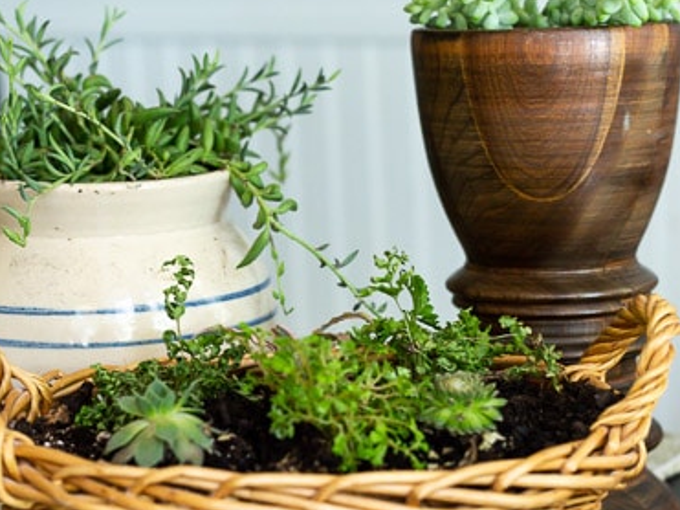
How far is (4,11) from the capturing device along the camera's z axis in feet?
7.71

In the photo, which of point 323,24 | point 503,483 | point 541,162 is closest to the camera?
point 503,483

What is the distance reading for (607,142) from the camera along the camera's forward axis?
2.85 ft

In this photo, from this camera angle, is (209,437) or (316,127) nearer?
(209,437)

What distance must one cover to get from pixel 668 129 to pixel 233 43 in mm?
1267

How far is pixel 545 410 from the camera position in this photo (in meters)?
0.76

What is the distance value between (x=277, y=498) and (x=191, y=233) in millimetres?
279

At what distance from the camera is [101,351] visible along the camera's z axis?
2.85 feet

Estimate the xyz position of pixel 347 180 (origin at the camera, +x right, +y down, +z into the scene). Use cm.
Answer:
(1, -9, 205)

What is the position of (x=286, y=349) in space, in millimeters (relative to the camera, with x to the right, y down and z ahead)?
(-24, 43, 732)

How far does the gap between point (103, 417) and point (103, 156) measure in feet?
0.61

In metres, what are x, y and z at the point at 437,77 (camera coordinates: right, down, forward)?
(0.05, -0.09, 0.87)

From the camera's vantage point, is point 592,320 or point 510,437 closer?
point 510,437

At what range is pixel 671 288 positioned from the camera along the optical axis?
1858 mm

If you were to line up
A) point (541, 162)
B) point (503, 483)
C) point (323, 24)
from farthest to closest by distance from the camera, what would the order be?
point (323, 24), point (541, 162), point (503, 483)

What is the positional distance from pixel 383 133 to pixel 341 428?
134cm

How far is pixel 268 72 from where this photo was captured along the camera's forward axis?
3.04 feet

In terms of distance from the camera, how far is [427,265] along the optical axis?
2.02 meters

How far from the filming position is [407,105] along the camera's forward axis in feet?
6.49

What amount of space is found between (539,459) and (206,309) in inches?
10.7

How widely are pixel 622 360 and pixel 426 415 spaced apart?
23 centimetres

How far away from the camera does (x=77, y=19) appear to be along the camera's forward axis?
7.31 feet

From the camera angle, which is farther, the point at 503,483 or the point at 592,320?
the point at 592,320
